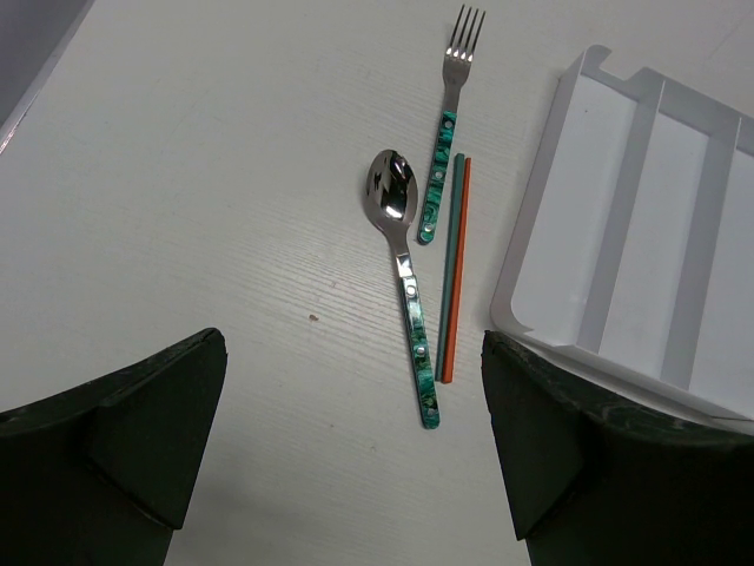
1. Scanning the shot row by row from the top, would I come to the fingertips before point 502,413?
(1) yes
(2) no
(1) yes
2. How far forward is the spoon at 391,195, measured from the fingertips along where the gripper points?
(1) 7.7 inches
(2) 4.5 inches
(1) 7.7 inches
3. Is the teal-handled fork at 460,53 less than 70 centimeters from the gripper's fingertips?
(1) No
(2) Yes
(2) Yes
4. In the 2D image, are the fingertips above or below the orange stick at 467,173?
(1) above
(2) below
(2) below
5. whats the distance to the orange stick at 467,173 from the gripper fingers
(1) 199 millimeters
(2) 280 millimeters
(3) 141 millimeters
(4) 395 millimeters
(2) 280 millimeters
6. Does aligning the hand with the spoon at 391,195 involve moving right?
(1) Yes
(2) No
(1) Yes
